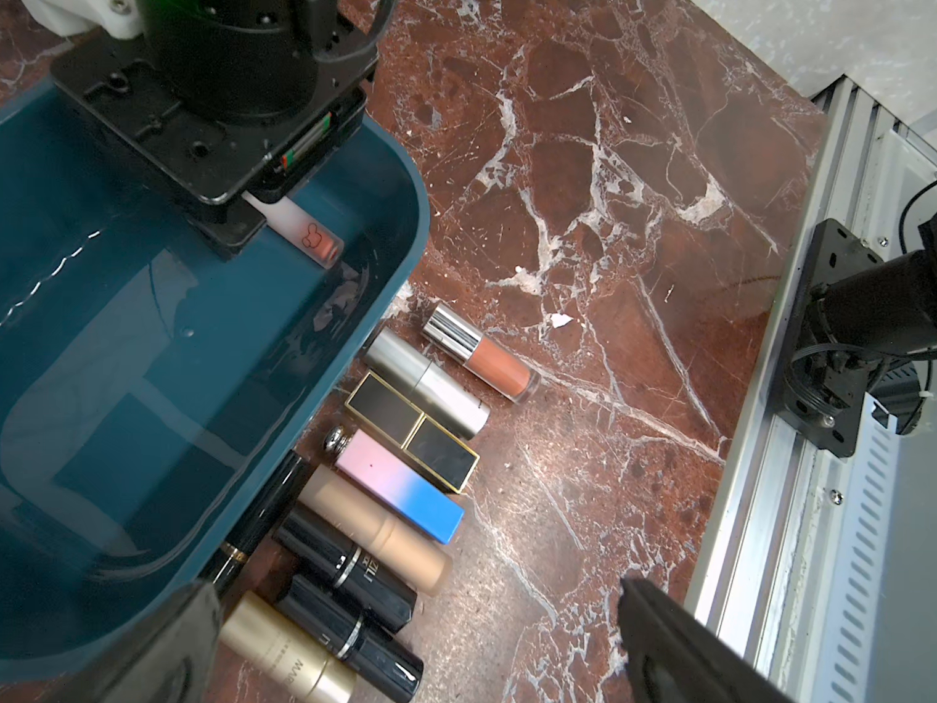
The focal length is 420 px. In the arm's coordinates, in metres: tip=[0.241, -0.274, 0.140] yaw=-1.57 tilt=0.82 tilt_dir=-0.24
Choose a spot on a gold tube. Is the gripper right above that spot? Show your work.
Gold tube: at (293, 666)
Where the gripper would land: (358, 555)
Gap right in the image ~ -0.027 m
Gap up in the image ~ -0.041 m
Image right, in the arm's axes = (cos(yaw), sin(yaw)) = (cos(-1.57), sin(-1.57)) = (0.001, -1.000)
Image up, in the arm's axes = (-sin(yaw), cos(yaw)) = (1.000, 0.001)
Move = gap right * image right + gap up * image up = -0.027 * (0.001, -1.000) + (-0.041) * (1.000, 0.001) = (-0.041, 0.027) m
Target = tip + move = (0.241, -0.274) + (-0.041, 0.027) = (0.200, -0.247) m
Length of the move = sqrt((-0.041)**2 + 0.027**2) = 0.049 m
Lined up (within 0.02 m)? 0.049 >= 0.02, so no
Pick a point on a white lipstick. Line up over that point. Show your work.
White lipstick: at (304, 232)
Where the gripper would land: (358, 555)
Gap right in the image ~ -0.037 m
Gap up in the image ~ 0.164 m
Image right, in the arm's axes = (cos(yaw), sin(yaw)) = (cos(-1.57), sin(-1.57)) = (0.001, -1.000)
Image up, in the arm's axes = (-sin(yaw), cos(yaw)) = (1.000, 0.001)
Move = gap right * image right + gap up * image up = -0.037 * (0.001, -1.000) + 0.164 * (1.000, 0.001) = (0.164, 0.037) m
Target = tip + move = (0.241, -0.274) + (0.164, 0.037) = (0.405, -0.237) m
Length of the move = sqrt(0.164**2 + 0.037**2) = 0.168 m
Already lined up (within 0.02 m)? 0.168 >= 0.02, so no
